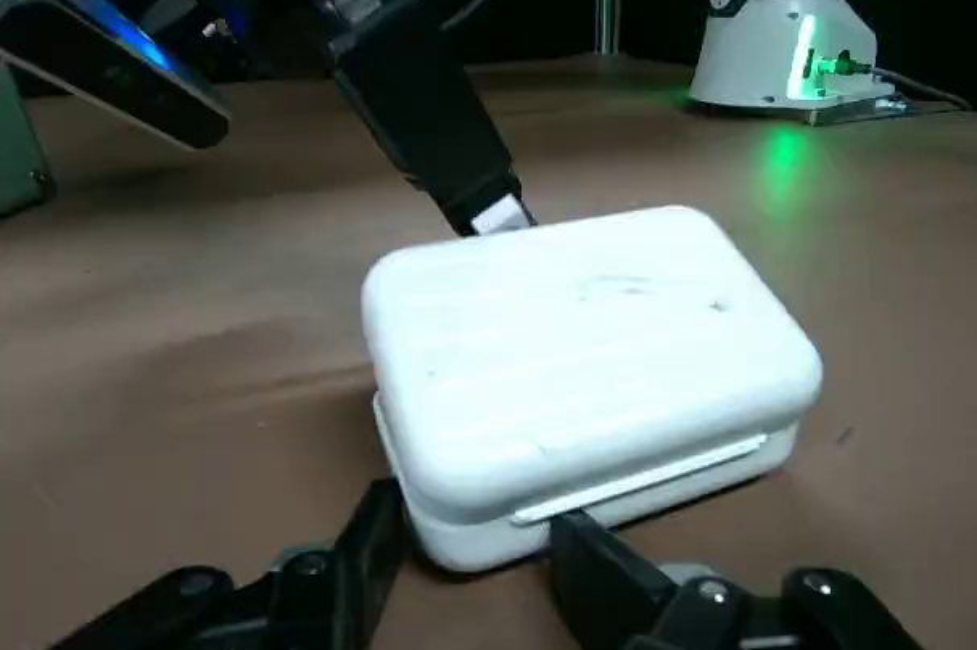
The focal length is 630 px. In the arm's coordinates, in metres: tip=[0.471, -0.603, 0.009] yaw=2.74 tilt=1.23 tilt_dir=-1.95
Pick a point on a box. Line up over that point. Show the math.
Box: pixel (588, 364)
Spot straight below the gripper: (484, 512)
Gap right in the image ≈ 0.026 m
Gap up in the image ≈ 0.007 m
Image right, in the arm's axes = (cos(yaw), sin(yaw)) = (cos(2.74), sin(2.74)) = (-0.920, 0.391)
Image up, in the arm's axes = (-sin(yaw), cos(yaw)) = (-0.391, -0.920)
Move = gap right * image right + gap up * image up = 0.026 * (-0.920, 0.391) + 0.007 * (-0.391, -0.920) = (-0.027, 0.004) m
New position = tip + move = (0.471, -0.603) + (-0.027, 0.004) = (0.444, -0.599) m
Distance to move = sqrt((-0.027)^2 + 0.004^2) = 0.027 m
Lined up before moving (within 0.02 m)? 0.027 >= 0.02, so no
